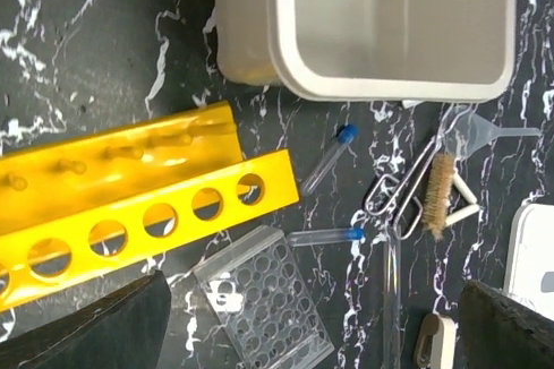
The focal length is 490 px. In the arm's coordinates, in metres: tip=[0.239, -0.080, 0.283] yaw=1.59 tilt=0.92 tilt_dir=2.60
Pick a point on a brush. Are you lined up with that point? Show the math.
Brush: pixel (444, 161)
Spot straight below the gripper: (142, 216)
Gap right in the image ~ 0.350 m
Gap up in the image ~ 0.028 m
Image right, in the arm's axes = (cos(yaw), sin(yaw)) = (cos(1.59), sin(1.59)) = (-0.019, 1.000)
Image up, in the arm's axes = (-sin(yaw), cos(yaw)) = (-1.000, -0.019)
Move = gap right * image right + gap up * image up = 0.350 * (-0.019, 1.000) + 0.028 * (-1.000, -0.019) = (-0.035, 0.349) m
Target = tip + move = (0.239, -0.080) + (-0.035, 0.349) = (0.204, 0.269) m
Length of the move = sqrt((-0.035)**2 + 0.349**2) = 0.351 m
Lined up (within 0.02 m)? 0.351 >= 0.02, so no
